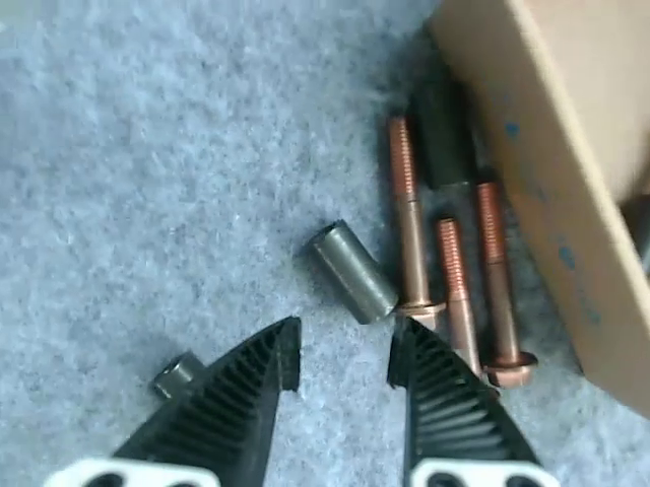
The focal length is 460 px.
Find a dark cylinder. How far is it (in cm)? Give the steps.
Position in the image: (367, 291)
Opposite edges: (335, 286), (373, 259)
Size in pixels = √((373 - 335)² + (286 - 259)²) = 47 px
Actual size ≈ 1.6 cm
Distance from the camera = focal length × actual size / size in pixels = 460 × 1.6 / 47 = 15.7 cm
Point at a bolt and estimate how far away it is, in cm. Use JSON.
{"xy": [511, 367], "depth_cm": 16.0}
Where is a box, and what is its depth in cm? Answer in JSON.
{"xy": [554, 70], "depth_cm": 11.6}
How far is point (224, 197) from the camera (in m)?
0.160
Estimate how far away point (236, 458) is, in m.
0.077
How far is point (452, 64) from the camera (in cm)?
15.9
